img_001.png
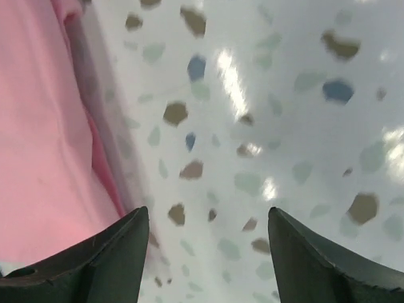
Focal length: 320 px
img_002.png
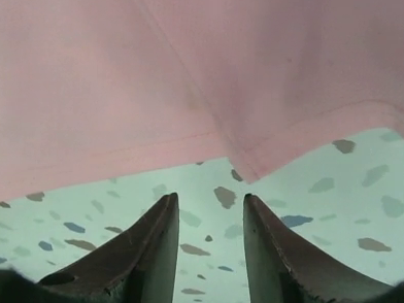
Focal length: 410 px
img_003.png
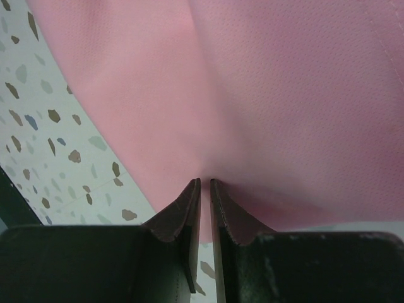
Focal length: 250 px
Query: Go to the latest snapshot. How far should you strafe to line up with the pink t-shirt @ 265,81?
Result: right by 27 millimetres
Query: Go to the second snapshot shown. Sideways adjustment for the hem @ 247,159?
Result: right by 18 millimetres
